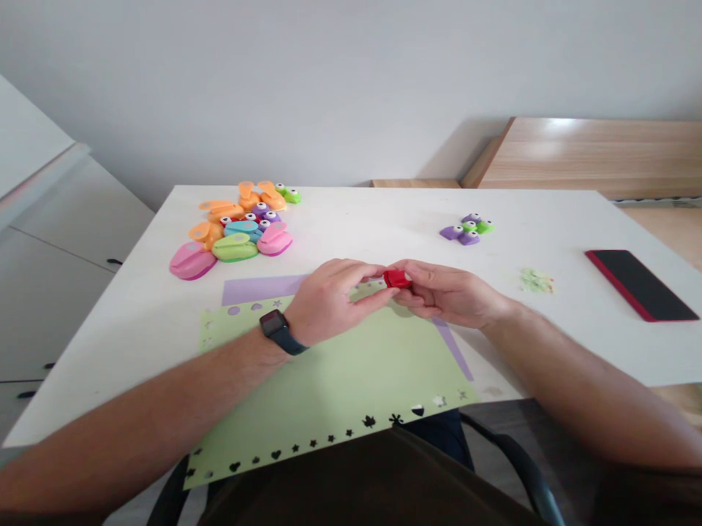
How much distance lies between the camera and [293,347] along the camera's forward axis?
23.1 centimetres

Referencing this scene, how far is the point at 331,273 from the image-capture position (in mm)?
241

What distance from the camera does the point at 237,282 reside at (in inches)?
13.10

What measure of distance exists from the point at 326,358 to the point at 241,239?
0.243 metres

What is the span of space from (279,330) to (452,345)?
0.733 ft

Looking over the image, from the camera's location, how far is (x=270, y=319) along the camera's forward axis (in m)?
0.244

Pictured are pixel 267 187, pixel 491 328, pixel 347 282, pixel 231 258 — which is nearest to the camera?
pixel 347 282

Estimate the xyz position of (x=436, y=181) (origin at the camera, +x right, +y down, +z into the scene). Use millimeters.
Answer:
(392, -492, 1031)

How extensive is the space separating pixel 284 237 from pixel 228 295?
5.57 inches

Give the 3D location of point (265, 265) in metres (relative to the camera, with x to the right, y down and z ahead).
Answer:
(-0.134, 0.005, 0.355)

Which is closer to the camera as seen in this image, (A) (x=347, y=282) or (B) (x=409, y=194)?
(A) (x=347, y=282)

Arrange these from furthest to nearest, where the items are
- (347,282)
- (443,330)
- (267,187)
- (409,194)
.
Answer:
(409,194) > (267,187) > (443,330) > (347,282)

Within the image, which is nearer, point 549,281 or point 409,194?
point 549,281

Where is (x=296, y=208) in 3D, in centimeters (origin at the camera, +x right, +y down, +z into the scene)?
(-10.7, -14.2, 44.5)

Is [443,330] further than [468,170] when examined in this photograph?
No

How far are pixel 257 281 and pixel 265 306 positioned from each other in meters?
0.050

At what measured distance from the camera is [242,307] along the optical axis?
0.311 m

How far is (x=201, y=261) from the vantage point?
1.091 ft

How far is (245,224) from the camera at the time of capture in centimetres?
34.5

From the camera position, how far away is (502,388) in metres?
0.275

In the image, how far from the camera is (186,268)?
322 millimetres

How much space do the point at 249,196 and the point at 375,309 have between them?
0.344 metres

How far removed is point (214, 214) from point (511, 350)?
1.607 ft
